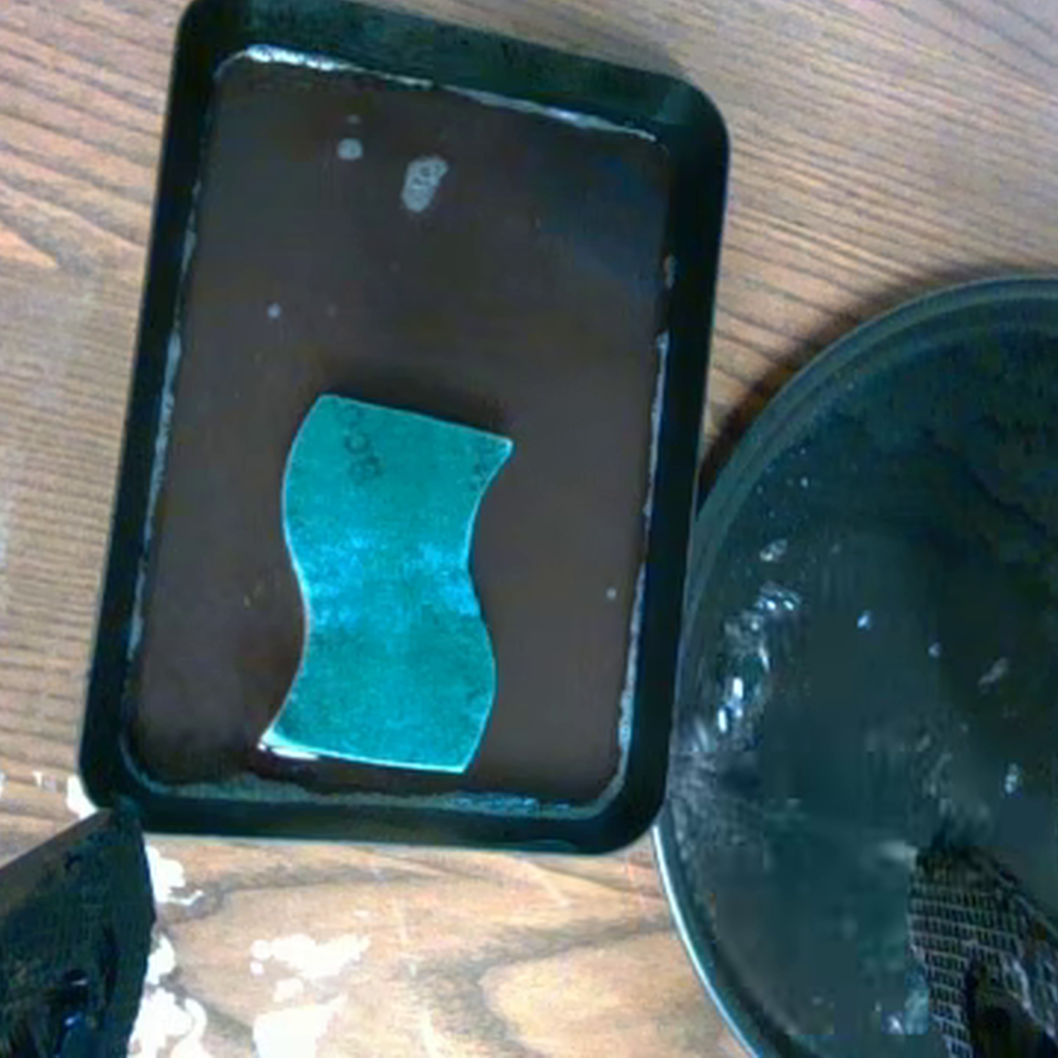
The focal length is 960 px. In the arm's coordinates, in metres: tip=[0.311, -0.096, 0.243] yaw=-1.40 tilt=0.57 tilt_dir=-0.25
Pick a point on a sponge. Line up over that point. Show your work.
Sponge: at (387, 587)
Going straight down, the gripper lands at: (354, 668)
Error right in the image ≈ 0.010 m
Error up in the image ≈ 0.028 m
Image right, in the arm's axes = (cos(yaw), sin(yaw)) = (cos(-1.40), sin(-1.40)) = (0.170, -0.985)
Image up, in the arm's axes = (-sin(yaw), cos(yaw)) = (0.985, 0.170)
Move = error right × image right + error up × image up = 0.010 × (0.170, -0.985) + 0.028 × (0.985, 0.170) = (0.029, -0.005) m
Goal = tip + move = (0.311, -0.096) + (0.029, -0.005) = (0.340, -0.101) m
Length of the move = √(0.029² + (-0.005)²) = 0.029 m
Lined up already (within 0.02 m)? 0.029 ≥ 0.02, so no
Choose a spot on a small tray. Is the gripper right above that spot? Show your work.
Small tray: at (470, 263)
Going straight down, the gripper lands at: (354, 668)
Error right in the image ≈ 0.038 m
Error up in the image ≈ 0.146 m
Image right, in the arm's axes = (cos(yaw), sin(yaw)) = (cos(-1.40), sin(-1.40)) = (0.170, -0.985)
Image up, in the arm's axes = (-sin(yaw), cos(yaw)) = (0.985, 0.170)
Move = error right × image right + error up × image up = 0.038 × (0.170, -0.985) + 0.146 × (0.985, 0.170) = (0.150, -0.013) m
Goal = tip + move = (0.311, -0.096) + (0.150, -0.013) = (0.461, -0.109) m
Length of the move = √(0.150² + (-0.013)²) = 0.151 m
Lined up (within 0.02 m)? 0.151 ≥ 0.02, so no
